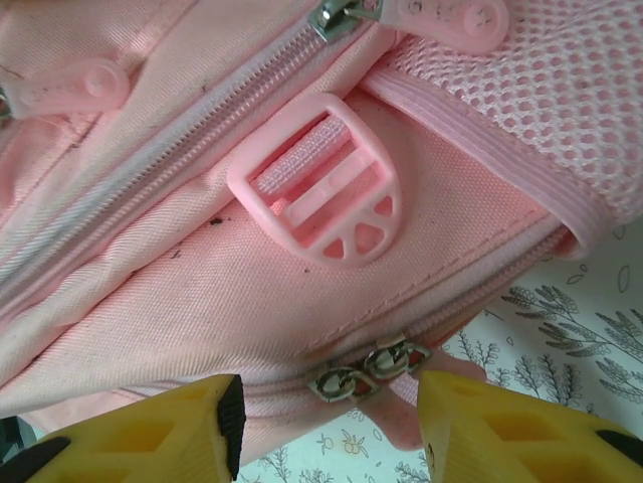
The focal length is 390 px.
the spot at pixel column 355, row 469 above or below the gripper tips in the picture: Below.
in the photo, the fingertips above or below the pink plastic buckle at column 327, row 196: Below.
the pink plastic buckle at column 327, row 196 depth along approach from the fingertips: 0.017 meters.
